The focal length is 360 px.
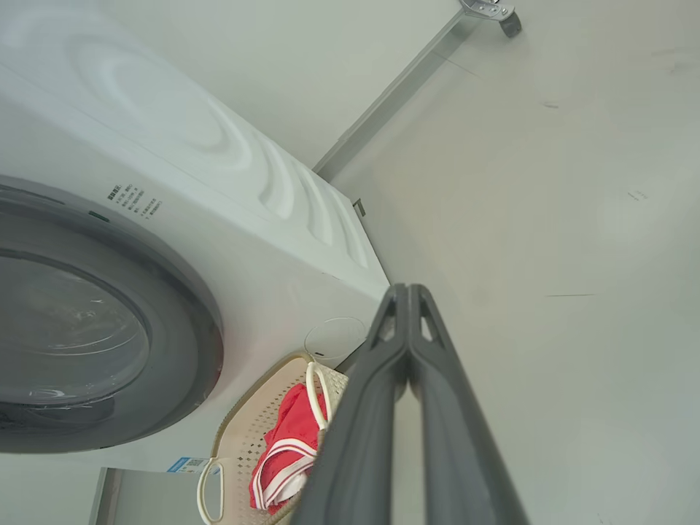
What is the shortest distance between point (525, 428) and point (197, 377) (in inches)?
18.48

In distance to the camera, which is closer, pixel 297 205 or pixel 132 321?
pixel 132 321

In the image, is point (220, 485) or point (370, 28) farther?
point (370, 28)

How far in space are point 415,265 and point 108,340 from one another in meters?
0.538

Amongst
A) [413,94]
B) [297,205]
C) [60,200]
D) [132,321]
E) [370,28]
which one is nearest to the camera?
[60,200]

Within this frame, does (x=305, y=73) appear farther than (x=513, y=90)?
Yes

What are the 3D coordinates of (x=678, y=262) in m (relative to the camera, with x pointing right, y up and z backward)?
(0.382, 0.003, -0.368)

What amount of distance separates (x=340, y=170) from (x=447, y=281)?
668 millimetres

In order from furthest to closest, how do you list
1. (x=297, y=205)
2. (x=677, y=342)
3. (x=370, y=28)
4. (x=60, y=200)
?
(x=370, y=28) → (x=297, y=205) → (x=60, y=200) → (x=677, y=342)

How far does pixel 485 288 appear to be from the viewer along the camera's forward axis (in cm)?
55.5

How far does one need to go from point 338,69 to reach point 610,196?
28.87 inches

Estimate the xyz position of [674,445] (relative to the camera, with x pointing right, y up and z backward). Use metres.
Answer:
(0.319, -0.179, -0.295)

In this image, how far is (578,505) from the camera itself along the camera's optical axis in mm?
331

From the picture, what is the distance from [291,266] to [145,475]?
1.102 meters

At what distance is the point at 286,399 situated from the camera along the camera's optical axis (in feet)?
1.947

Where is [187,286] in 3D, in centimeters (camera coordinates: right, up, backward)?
(-19.7, -3.1, -46.0)

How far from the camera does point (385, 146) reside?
103.3 centimetres

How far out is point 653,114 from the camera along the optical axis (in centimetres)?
47.8

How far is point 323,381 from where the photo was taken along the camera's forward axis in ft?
1.805

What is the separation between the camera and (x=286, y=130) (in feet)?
3.325

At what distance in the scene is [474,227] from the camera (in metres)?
0.637

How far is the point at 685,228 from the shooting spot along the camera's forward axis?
0.380m

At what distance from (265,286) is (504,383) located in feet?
1.199
